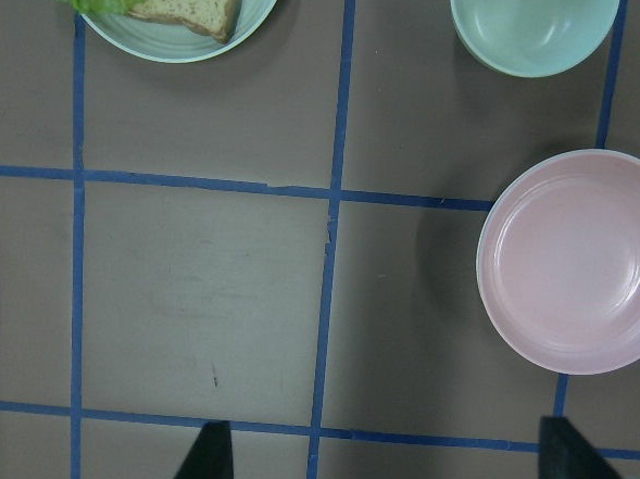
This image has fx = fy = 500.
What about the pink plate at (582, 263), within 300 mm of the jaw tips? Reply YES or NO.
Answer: NO
